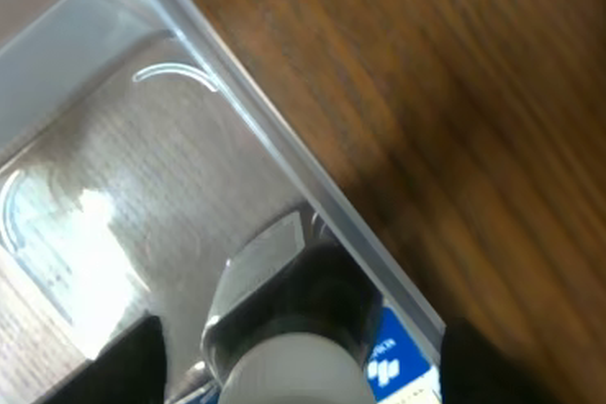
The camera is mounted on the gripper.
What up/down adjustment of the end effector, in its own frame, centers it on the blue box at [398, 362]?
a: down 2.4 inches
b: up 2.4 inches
a

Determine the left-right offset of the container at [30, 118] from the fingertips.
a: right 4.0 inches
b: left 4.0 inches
b

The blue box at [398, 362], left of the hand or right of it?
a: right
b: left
a

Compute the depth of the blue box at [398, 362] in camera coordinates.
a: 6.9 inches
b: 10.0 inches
a

